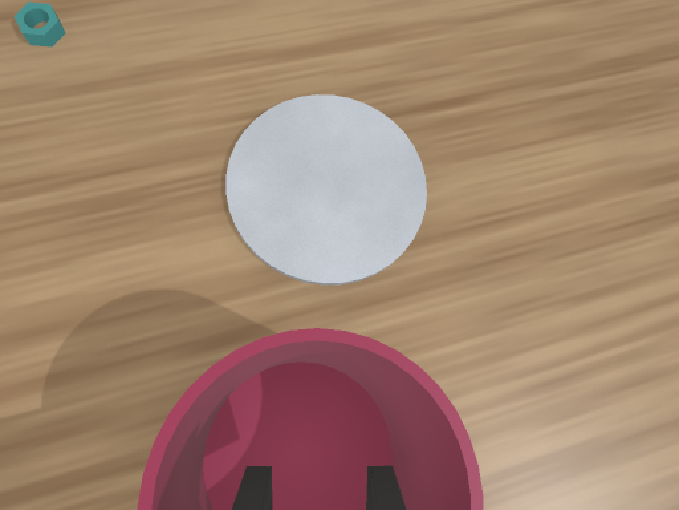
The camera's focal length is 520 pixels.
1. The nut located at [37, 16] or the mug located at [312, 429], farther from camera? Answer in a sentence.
I'd go with the nut.
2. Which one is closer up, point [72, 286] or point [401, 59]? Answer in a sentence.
Point [72, 286] is closer.
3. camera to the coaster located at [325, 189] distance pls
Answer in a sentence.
The depth is 22.6 centimetres.
